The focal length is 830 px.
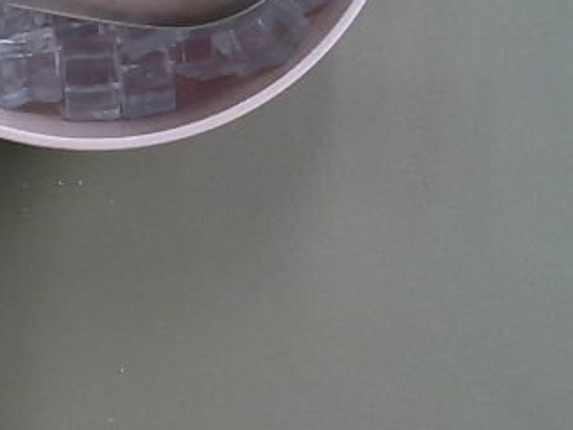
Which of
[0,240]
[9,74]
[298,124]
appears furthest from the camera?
[298,124]

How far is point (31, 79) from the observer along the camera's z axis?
0.278 m

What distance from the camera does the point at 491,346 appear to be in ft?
1.206

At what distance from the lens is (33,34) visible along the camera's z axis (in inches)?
10.80

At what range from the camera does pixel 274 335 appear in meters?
0.350

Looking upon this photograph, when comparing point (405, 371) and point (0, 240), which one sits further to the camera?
point (405, 371)

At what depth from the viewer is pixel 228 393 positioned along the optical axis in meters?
0.346

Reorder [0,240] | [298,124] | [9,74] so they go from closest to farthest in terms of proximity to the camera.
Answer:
1. [9,74]
2. [0,240]
3. [298,124]

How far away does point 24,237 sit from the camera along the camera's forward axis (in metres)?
0.330

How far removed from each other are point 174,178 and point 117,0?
4.07 inches

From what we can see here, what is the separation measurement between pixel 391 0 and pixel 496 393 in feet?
0.566

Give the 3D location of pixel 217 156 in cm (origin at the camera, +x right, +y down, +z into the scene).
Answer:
(-2.9, -2.4, 34.6)

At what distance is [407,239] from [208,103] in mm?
125

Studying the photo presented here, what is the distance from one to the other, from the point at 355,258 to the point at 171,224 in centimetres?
7.9

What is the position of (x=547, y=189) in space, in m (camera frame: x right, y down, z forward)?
(0.111, -0.012, 0.374)

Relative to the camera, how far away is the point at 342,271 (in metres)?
0.356

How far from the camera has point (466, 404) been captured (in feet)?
1.198

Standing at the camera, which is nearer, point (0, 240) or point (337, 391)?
point (0, 240)

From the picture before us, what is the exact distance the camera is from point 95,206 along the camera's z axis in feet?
1.102

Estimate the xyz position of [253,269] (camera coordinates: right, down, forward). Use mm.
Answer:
(-14, 23, 348)

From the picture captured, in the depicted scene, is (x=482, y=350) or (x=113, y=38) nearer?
(x=113, y=38)

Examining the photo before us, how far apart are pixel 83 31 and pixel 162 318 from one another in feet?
0.405

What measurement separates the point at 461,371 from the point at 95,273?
15.9cm
